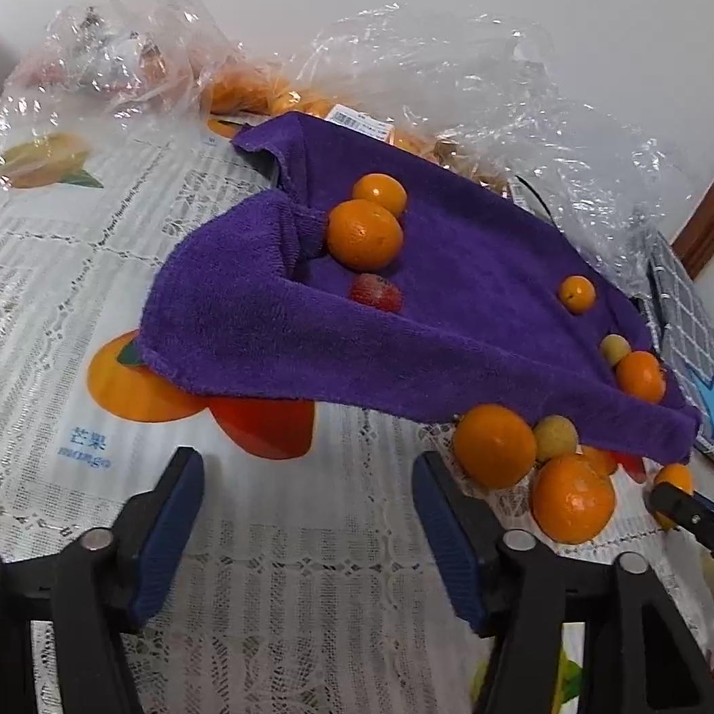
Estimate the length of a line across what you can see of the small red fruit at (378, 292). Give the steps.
Physical size ≈ 2.3 cm
Edge pixels: (352, 284), (402, 300)
Size in the image = √((402 - 352)² + (300 - 284)²) = 52 px
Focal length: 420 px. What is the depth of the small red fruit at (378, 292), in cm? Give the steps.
Depth = focal length · physical size / size in the image = 420 · 2.3 / 52 = 18.6 cm
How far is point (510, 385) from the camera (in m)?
0.163
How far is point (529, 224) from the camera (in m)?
0.321
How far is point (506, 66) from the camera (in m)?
0.346
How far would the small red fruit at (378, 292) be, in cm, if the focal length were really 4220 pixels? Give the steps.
Depth = focal length · physical size / size in the image = 4220 · 2.3 / 52 = 186.7 cm
